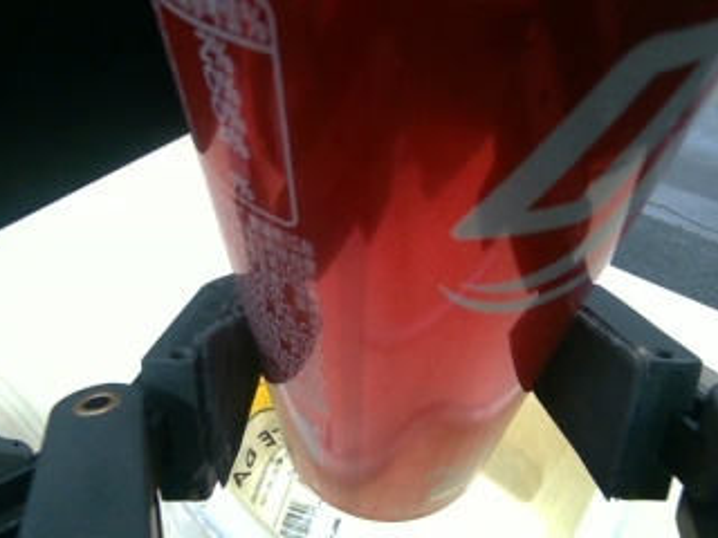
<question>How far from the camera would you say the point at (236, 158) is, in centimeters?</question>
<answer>Around 4.7 cm.</answer>
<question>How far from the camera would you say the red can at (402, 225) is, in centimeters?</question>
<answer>Around 4.6 cm.</answer>
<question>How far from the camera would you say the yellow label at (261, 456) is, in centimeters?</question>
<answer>Around 28.3 cm.</answer>
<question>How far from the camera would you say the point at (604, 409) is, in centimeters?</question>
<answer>Around 7.4 cm.</answer>
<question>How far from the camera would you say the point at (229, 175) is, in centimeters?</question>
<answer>Around 5.0 cm.</answer>
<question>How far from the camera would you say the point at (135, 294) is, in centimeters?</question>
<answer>Around 39.1 cm.</answer>
